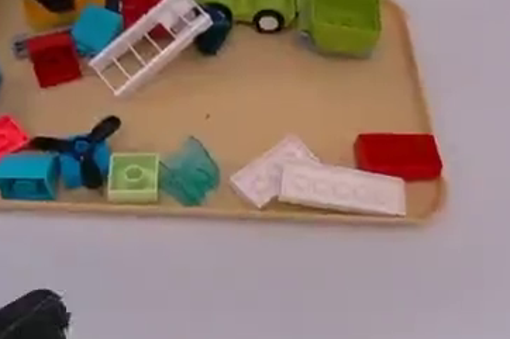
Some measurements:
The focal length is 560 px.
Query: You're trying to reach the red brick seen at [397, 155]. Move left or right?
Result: Right
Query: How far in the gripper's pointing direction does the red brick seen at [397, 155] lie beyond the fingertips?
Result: 309 mm
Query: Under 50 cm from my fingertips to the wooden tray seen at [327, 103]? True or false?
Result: True
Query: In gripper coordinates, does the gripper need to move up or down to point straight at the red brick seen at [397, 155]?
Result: Down
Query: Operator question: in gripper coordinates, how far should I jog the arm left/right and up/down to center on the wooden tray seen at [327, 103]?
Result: Left by 2 mm, down by 128 mm
